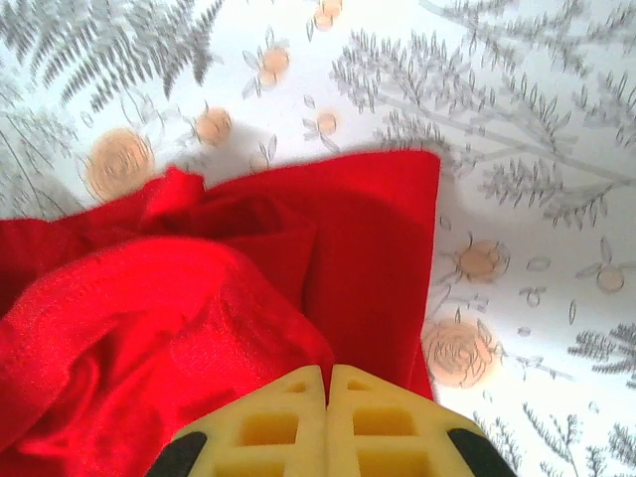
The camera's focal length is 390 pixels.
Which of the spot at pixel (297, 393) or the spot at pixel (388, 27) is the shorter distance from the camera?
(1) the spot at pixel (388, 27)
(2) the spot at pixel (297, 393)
(2) the spot at pixel (297, 393)

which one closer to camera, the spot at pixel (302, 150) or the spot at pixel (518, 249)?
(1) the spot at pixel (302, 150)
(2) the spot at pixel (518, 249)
(2) the spot at pixel (518, 249)

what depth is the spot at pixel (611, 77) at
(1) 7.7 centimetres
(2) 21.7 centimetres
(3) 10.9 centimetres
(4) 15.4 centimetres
(4) 15.4 centimetres

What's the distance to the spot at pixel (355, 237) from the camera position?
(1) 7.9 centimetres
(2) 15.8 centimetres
(2) 15.8 centimetres

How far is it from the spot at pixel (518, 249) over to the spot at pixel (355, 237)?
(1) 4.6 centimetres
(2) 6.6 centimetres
(2) 6.6 centimetres

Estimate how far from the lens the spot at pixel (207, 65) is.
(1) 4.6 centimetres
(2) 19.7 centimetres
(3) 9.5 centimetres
(2) 19.7 centimetres

